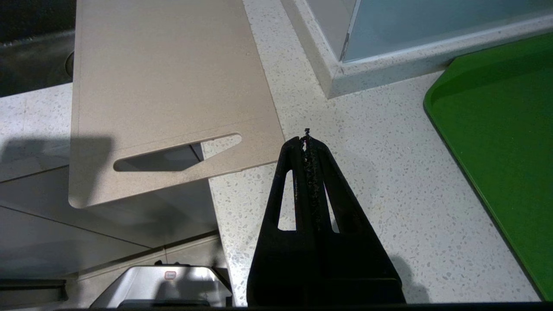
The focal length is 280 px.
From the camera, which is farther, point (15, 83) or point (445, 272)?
point (15, 83)

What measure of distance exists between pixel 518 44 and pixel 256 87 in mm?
347

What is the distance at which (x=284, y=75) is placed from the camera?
14.53 inches

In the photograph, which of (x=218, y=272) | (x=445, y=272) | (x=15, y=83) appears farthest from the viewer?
(x=218, y=272)

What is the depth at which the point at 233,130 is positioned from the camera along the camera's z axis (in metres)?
0.33

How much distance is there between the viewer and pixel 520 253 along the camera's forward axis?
0.26 meters

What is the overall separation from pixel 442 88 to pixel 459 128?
0.05m

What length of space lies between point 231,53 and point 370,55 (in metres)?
0.17

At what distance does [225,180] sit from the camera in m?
0.31

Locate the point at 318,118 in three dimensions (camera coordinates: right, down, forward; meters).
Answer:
(0.051, -0.048, 0.344)

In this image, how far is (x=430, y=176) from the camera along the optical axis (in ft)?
1.02

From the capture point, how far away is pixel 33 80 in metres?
0.61

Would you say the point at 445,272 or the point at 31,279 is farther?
the point at 31,279

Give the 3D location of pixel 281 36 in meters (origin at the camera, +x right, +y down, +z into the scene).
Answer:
(0.005, -0.170, 0.394)

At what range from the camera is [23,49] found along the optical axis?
64.5cm

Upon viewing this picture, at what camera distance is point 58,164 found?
37.2cm

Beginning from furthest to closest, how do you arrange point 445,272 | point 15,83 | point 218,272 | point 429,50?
point 218,272, point 15,83, point 429,50, point 445,272

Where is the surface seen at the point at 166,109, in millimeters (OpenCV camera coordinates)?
(-131, -56, 329)

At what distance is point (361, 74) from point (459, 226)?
0.644ft

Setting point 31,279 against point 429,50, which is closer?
point 429,50

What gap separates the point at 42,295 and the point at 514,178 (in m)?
1.27

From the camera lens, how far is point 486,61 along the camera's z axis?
1.150 feet

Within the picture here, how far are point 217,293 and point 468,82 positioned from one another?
76.9 centimetres
